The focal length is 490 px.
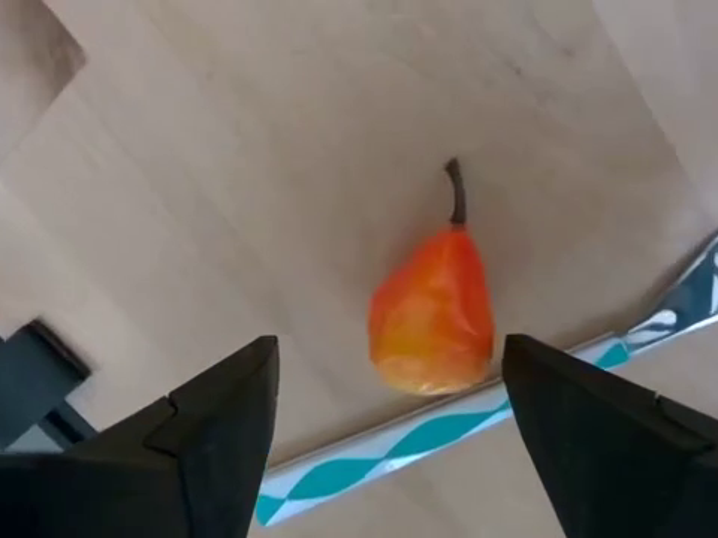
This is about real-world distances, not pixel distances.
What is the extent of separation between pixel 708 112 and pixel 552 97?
0.031 m

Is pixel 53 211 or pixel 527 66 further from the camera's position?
pixel 53 211

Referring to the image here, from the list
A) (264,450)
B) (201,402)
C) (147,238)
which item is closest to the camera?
(201,402)

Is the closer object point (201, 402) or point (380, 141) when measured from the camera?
point (201, 402)

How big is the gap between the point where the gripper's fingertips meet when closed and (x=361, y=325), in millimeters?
27

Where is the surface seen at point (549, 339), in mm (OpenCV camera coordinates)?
(50, 19, 128)

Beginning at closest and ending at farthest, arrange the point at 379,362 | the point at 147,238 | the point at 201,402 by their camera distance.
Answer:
the point at 201,402 < the point at 379,362 < the point at 147,238

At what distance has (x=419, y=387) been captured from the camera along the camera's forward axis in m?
0.111

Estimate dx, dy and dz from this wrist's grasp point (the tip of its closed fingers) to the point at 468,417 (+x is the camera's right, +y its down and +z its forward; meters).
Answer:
(0.022, 0.020, 0.020)

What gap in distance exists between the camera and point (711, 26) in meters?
0.097

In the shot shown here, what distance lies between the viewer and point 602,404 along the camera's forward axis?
0.239ft

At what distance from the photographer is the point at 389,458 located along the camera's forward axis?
0.137m

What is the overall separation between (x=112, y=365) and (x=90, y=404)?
2.0cm

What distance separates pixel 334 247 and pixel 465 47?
0.056 m

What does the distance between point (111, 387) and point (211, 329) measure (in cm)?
4.7

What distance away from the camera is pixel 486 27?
0.337 ft

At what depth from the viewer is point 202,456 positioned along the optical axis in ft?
0.207

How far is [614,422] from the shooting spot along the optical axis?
0.070m

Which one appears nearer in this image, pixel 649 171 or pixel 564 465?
pixel 564 465

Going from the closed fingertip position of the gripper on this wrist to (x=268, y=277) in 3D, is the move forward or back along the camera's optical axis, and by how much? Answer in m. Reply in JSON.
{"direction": "forward", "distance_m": 0.024}

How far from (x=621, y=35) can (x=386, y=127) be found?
0.167ft

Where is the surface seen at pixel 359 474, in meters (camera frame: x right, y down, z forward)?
(0.000, 0.060, 0.140)

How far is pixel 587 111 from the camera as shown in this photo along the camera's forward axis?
0.106 m

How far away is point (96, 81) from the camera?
4.67 inches

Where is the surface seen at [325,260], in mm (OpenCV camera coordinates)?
(-9, -2, 129)

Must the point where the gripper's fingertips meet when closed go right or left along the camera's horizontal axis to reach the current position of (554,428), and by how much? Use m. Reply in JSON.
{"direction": "right", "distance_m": 0.027}

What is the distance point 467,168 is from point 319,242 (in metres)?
0.041
